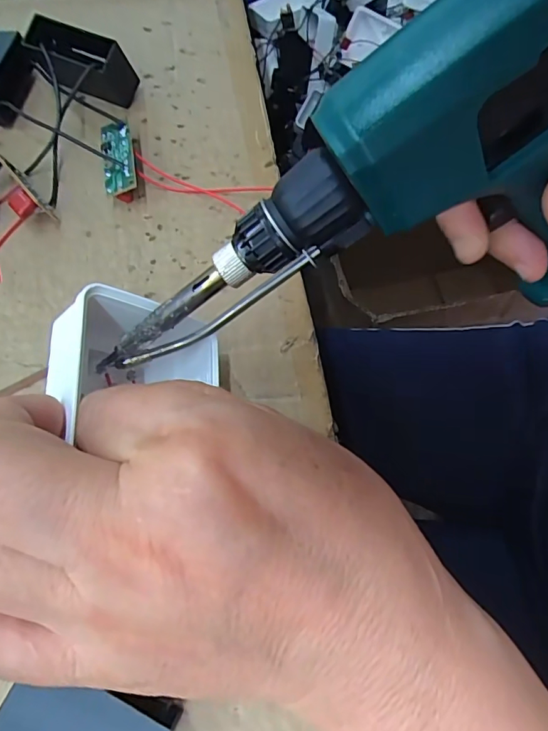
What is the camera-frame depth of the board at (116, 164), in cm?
23.0
